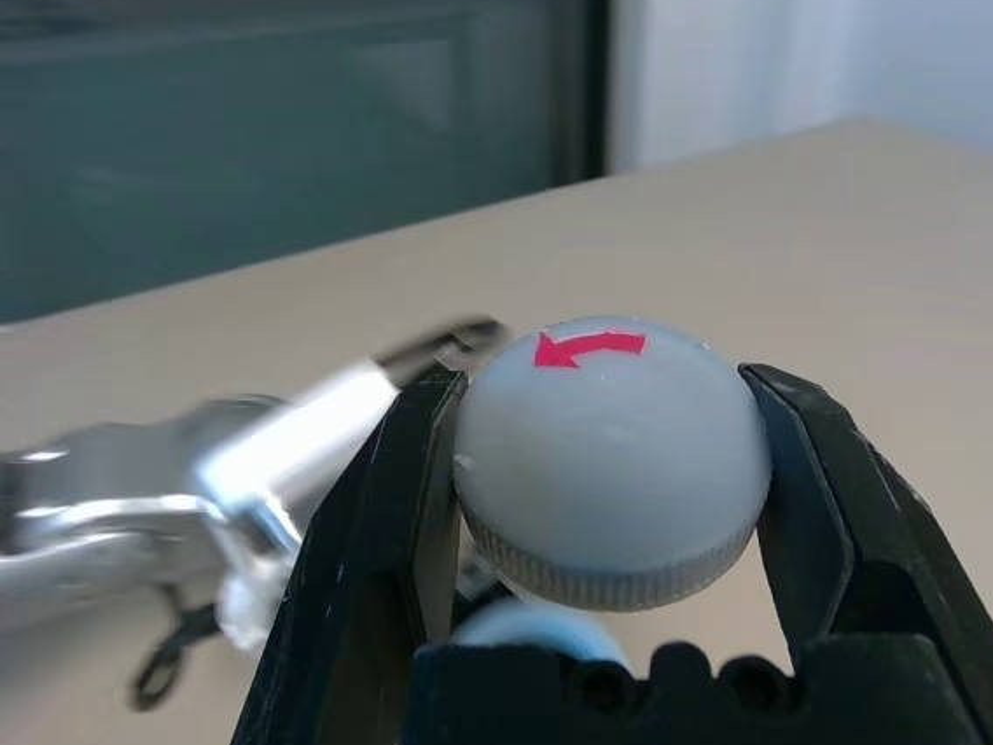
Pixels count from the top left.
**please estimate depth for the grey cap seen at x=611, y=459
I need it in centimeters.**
Depth: 10.3 cm.

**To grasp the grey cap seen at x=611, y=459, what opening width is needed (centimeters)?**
I'd put it at 4.9 cm.

